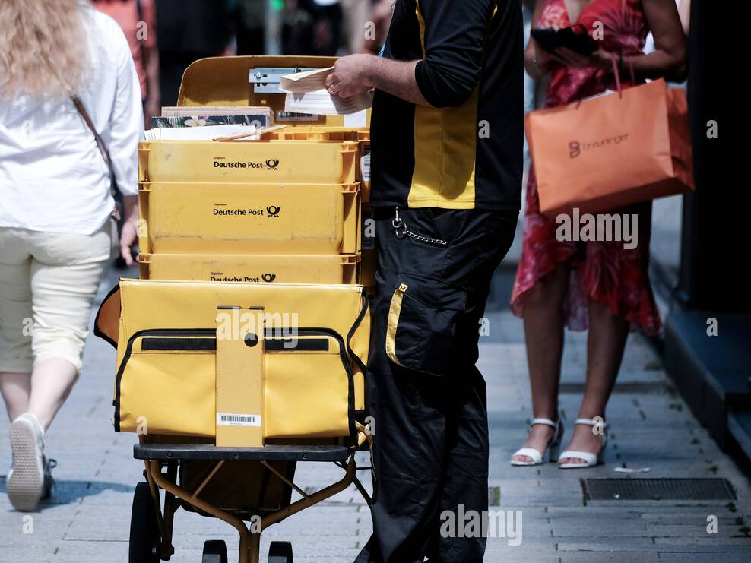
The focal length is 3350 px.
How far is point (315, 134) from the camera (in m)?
9.977
